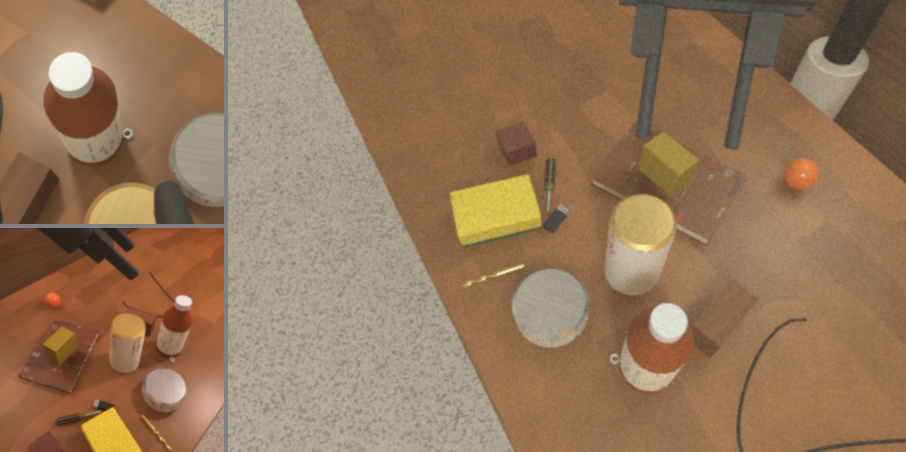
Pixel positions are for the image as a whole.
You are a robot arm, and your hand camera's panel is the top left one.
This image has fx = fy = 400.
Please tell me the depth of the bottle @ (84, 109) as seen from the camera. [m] About 0.295m.
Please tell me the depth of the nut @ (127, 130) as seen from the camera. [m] About 0.411m.
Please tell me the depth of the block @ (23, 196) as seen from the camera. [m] About 0.350m.
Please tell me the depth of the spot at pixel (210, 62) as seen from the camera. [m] About 0.438m.
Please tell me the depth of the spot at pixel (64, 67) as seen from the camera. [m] About 0.280m.
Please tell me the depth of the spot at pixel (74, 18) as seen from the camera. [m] About 0.473m.
